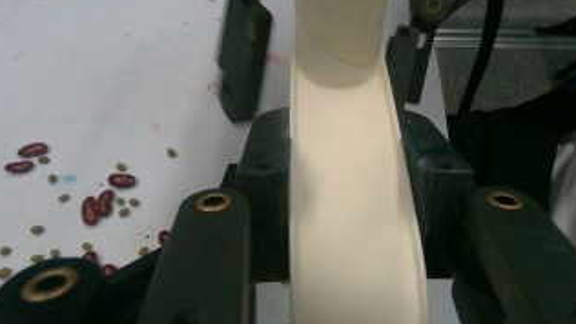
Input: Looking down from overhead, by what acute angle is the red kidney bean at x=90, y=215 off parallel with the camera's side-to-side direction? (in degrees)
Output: 79°.
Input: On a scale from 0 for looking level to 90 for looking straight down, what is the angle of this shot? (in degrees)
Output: 56°.
